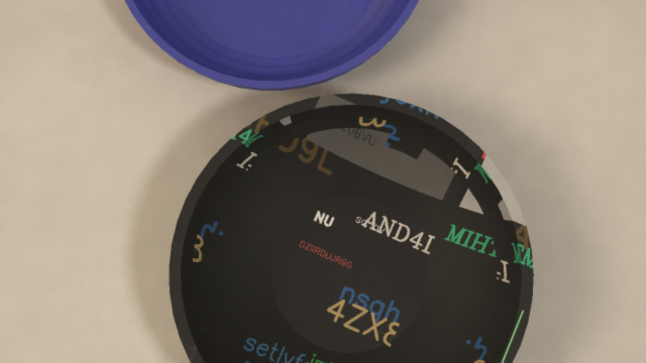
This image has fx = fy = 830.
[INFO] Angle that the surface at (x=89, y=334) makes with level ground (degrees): 0
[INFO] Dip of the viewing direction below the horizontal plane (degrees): 82
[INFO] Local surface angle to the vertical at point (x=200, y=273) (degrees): 38
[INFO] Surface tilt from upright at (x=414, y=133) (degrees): 33
